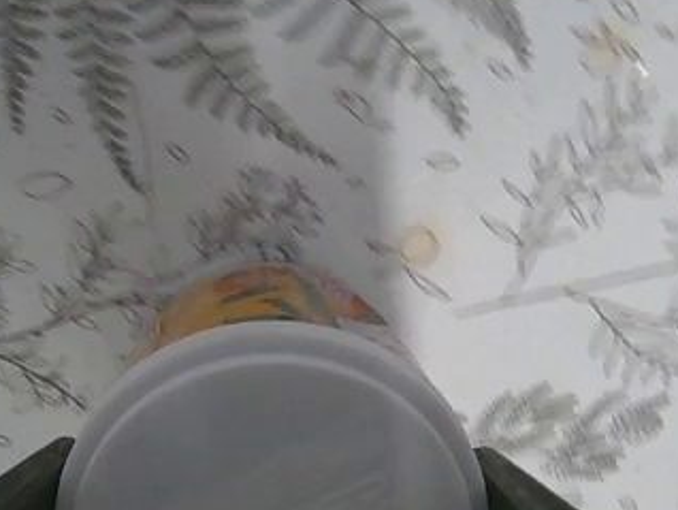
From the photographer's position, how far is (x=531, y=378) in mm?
198

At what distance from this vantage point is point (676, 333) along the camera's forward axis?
0.200 m

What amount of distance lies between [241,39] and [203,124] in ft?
0.064

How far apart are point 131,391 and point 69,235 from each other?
0.269 feet

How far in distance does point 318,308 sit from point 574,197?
7.7 centimetres

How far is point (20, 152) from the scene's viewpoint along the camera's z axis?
0.178 metres

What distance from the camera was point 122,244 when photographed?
7.20 inches

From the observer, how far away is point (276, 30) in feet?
0.594

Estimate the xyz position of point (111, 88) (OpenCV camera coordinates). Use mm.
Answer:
(-48, -35, 179)

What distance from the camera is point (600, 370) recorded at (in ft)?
0.654

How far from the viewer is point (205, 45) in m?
0.180

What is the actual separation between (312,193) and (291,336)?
8.0 cm

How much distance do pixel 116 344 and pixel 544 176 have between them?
104mm

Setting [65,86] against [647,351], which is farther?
[647,351]

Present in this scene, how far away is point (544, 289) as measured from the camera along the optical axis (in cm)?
19.5

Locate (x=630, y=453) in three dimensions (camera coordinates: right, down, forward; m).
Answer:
(0.071, 0.049, 0.203)

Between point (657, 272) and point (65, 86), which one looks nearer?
point (65, 86)

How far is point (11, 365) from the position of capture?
18.4 cm

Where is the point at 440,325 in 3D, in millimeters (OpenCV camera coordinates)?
(23, 17, 194)

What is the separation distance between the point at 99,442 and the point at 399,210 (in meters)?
0.099
